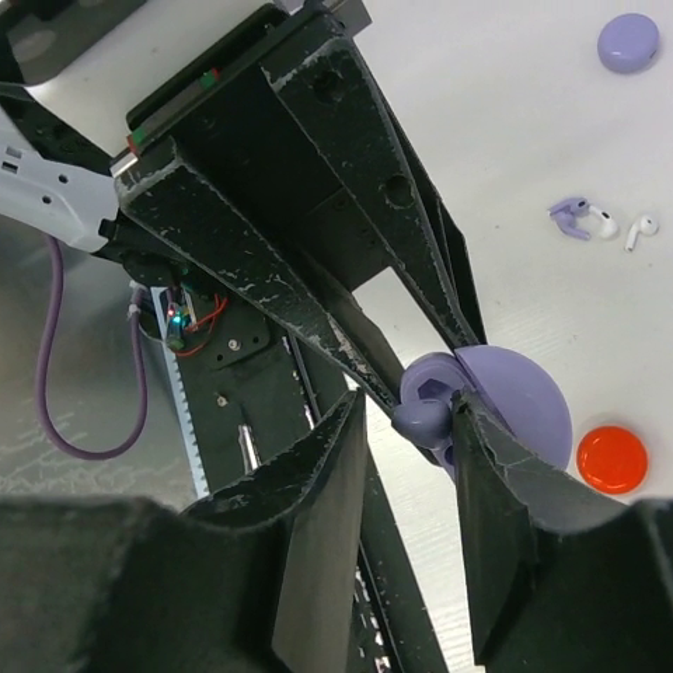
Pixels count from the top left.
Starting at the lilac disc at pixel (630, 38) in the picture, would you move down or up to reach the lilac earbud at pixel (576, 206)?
Down.
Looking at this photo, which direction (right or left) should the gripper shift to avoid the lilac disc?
Left.
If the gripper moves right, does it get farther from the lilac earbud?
No.
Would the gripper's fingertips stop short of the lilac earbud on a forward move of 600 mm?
No.
